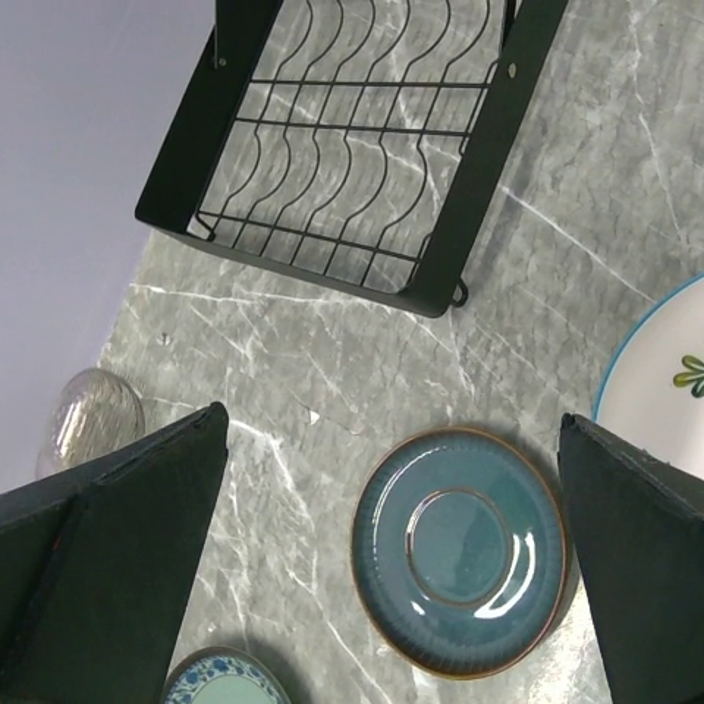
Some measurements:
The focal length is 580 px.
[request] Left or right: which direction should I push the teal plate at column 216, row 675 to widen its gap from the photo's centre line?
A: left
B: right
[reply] A
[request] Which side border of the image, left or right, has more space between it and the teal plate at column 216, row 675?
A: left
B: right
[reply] B
